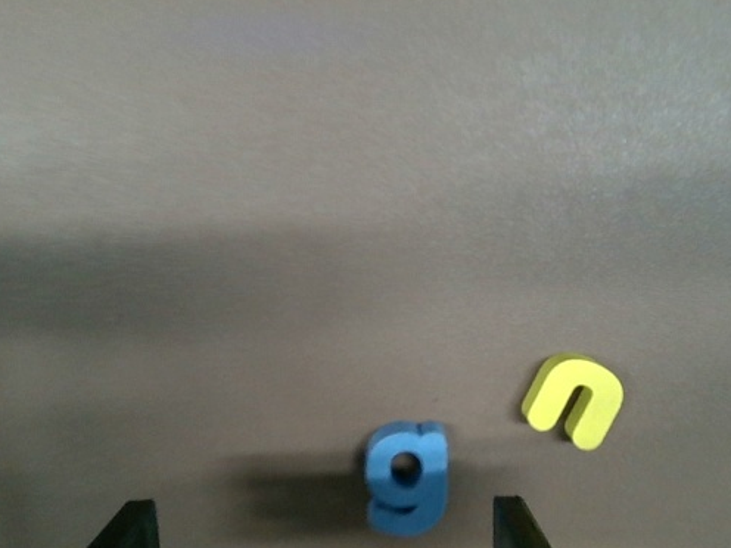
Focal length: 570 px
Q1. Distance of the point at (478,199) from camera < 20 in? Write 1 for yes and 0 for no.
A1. 1

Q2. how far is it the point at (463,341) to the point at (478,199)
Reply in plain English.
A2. About 1.6 in apart.

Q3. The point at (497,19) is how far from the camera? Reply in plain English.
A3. Depth: 6.1 in.

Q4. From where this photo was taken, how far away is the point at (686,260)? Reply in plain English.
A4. Approximately 6.3 in.

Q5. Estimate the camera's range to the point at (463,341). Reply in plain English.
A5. The point at (463,341) sits about 6.5 in away.

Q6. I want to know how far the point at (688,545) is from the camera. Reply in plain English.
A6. Around 6.7 in.

